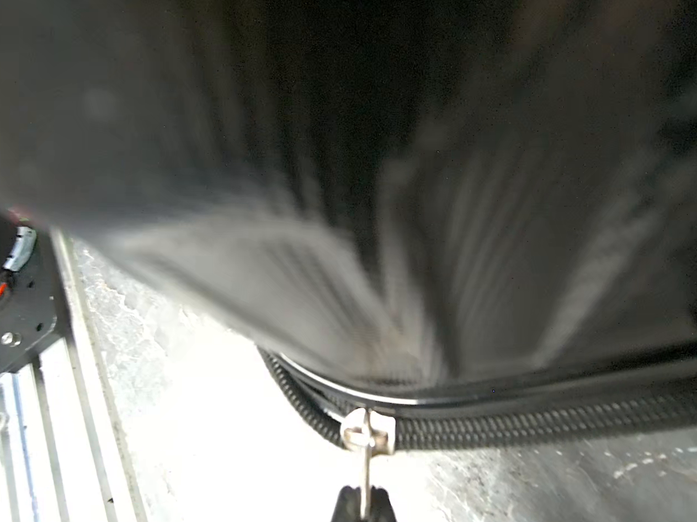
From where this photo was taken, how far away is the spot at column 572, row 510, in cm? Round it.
15 centimetres
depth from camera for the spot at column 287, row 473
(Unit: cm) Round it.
19 centimetres
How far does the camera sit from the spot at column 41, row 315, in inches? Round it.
11 inches
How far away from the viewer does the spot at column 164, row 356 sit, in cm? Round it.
25 centimetres
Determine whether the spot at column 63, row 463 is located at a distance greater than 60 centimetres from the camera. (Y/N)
N
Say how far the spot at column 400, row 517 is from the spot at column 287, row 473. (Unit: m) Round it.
0.06 metres
